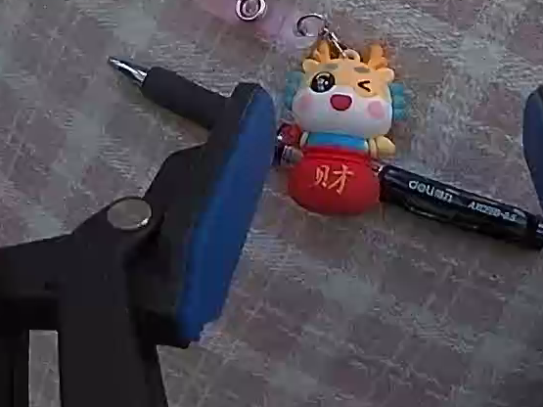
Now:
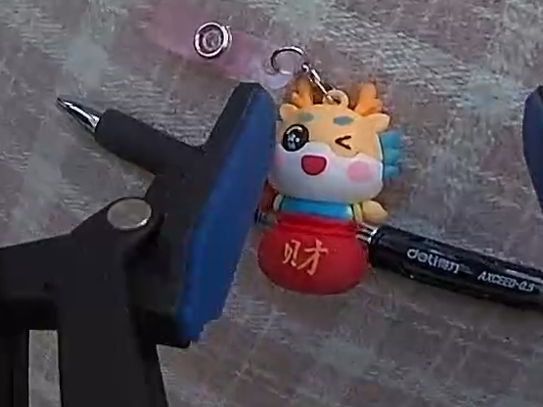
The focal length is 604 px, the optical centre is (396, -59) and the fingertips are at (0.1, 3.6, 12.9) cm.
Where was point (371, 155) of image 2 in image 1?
[384, 99]
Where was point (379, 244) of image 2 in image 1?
[386, 178]
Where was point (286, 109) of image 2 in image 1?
[308, 63]
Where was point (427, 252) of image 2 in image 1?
[426, 185]
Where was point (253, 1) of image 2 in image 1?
out of view
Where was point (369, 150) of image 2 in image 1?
[382, 94]
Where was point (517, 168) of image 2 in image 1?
[503, 121]
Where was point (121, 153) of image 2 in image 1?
[165, 103]
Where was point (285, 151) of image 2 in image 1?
[315, 93]
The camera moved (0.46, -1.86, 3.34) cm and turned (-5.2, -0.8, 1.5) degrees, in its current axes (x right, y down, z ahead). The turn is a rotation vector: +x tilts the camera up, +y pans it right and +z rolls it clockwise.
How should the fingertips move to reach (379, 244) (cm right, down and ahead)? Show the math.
In image 1: (386, 178)
Lens distortion: too large to triangulate
Estimated depth: about 12.1 cm
Right of the camera: about -0.4 cm
Down from the camera: about 6.7 cm
Offset = (right, down, depth) - fingertips = (-0.4, 6.7, 12.1) - (0.1, 3.6, 12.9) = (-0.5, 3.1, -0.8) cm
Between the fingers? no
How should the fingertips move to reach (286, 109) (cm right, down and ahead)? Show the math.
In image 1: (308, 63)
Lens distortion: small
Without the rotation = (308, 63) rotated by (5.2, 0.8, -1.5) degrees = (320, 9)
Parallax in y = 9 - 109 = -100 px
Pixels from centre = 9 - (-59) = 68 px
Depth = (focal length * move down - pixels from centre * move ahead) / parallax = (604 * (-1.86) - 68 * 3.34) / (-100) = (-1123.44 - 227.12) / (-100) = -1350.56 / (-100) = 13.5 cm
Right of the camera: about -2.6 cm
Down from the camera: about 3.9 cm
Offset = (right, down, depth) - fingertips = (-2.6, 3.9, 13.5) - (0.1, 3.6, 12.9) = (-2.7, 0.3, 0.6) cm
Between the fingers? maybe
